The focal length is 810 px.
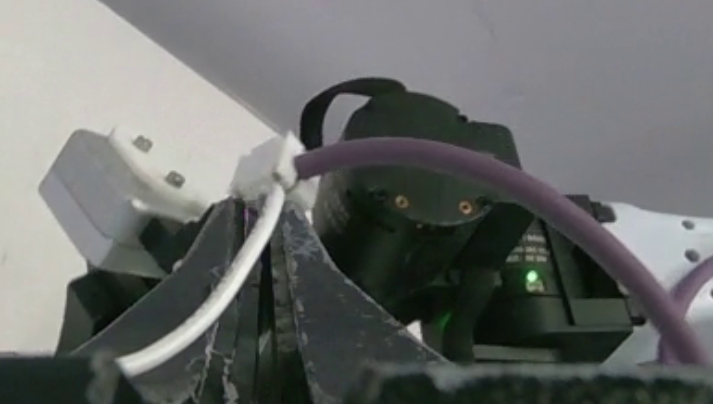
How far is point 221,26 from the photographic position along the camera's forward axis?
0.770 meters

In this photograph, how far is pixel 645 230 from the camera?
336 millimetres

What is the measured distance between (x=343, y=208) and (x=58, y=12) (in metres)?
0.522

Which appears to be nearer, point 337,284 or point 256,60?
point 337,284

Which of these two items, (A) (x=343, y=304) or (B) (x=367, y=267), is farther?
(B) (x=367, y=267)

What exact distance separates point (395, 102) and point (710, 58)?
519mm

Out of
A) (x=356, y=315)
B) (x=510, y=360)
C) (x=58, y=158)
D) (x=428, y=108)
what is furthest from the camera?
(x=510, y=360)

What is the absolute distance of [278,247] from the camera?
0.116 meters

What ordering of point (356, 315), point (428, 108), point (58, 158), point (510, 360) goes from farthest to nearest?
1. point (510, 360)
2. point (428, 108)
3. point (58, 158)
4. point (356, 315)

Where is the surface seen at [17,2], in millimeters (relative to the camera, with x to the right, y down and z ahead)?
(-298, -174, 669)

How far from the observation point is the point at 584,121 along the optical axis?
765 mm

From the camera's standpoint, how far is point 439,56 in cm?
74.8

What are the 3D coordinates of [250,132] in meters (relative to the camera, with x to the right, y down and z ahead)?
(-0.102, -0.067, 0.761)

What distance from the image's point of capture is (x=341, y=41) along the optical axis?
2.486 feet

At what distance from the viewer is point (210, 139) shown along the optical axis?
2.381 feet

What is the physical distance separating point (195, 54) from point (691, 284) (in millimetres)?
586

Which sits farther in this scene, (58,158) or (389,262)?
(389,262)

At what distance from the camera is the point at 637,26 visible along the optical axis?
69.2 centimetres

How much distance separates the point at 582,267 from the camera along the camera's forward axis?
1.074 ft

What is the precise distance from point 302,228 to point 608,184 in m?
0.731

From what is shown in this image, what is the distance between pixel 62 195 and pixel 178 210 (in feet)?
0.146

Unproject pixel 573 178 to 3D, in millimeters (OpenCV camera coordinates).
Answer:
(210, -25, 813)

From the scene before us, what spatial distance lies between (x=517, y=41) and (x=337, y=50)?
0.166m
